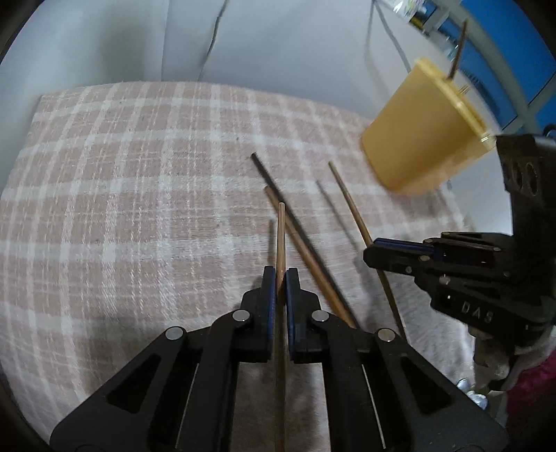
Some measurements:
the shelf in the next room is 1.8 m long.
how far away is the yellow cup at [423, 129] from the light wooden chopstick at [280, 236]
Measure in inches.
6.7 inches
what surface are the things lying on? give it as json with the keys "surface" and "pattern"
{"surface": "cloth", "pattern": "checked"}
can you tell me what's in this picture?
a black gripper is over a checked cloth with some thin wooden sticks and a dark stick on it, and there's a yellow container near the top right corner.
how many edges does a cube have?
12 edges
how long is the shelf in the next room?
the shelf in the next room is 1.8 m long.
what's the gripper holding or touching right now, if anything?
it looks like it has a thin, light wooden stick between its jaws.
